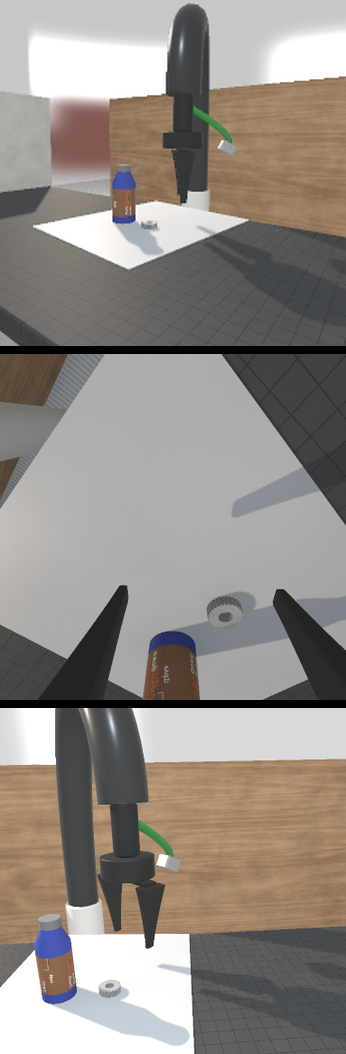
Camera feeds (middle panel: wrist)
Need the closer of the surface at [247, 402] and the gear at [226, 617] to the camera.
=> Looks like the surface at [247, 402].
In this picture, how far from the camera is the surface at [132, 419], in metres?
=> 0.134 m, roughly.
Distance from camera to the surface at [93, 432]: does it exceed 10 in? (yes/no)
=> No.
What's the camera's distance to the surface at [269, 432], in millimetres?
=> I'd say 136 mm.
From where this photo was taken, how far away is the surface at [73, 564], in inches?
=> Approximately 7.2 in.
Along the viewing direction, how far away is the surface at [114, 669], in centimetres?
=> It's 25.0 cm away.
